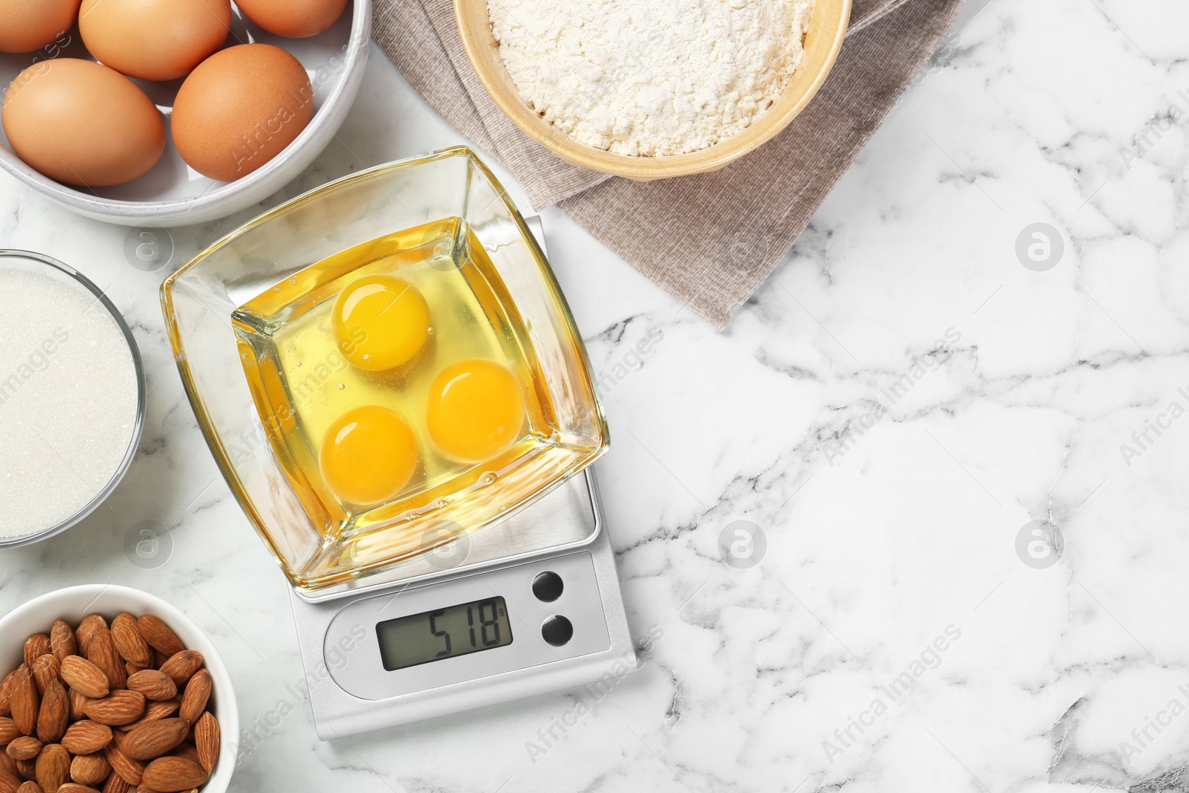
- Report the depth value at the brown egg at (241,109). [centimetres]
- approximately 36.3 cm
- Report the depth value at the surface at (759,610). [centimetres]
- approximately 43.8 cm
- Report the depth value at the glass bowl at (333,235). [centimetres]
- approximately 38.0 cm
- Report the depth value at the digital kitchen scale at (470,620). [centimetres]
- approximately 40.3 cm
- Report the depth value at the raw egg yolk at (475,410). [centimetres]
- approximately 38.9 cm
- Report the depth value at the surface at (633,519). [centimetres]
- approximately 43.7 cm
